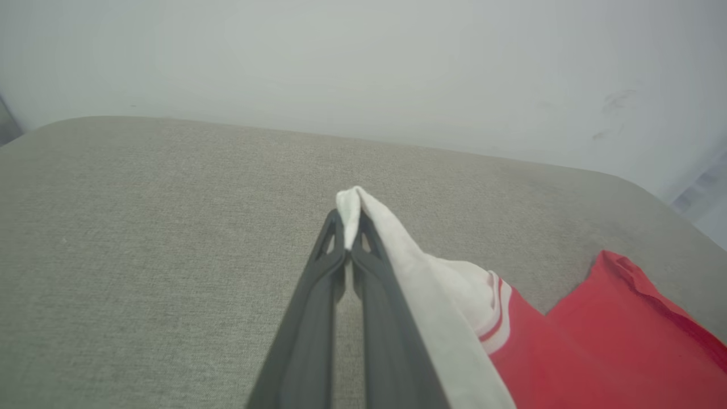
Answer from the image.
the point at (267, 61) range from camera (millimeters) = 559
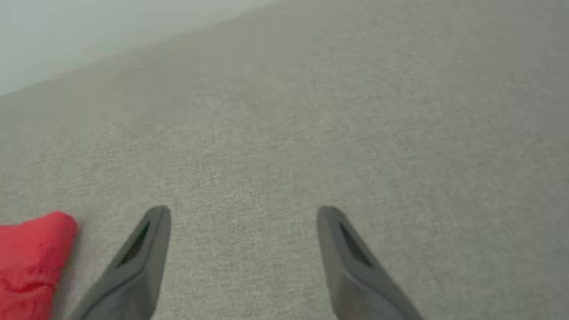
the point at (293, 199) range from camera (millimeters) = 237
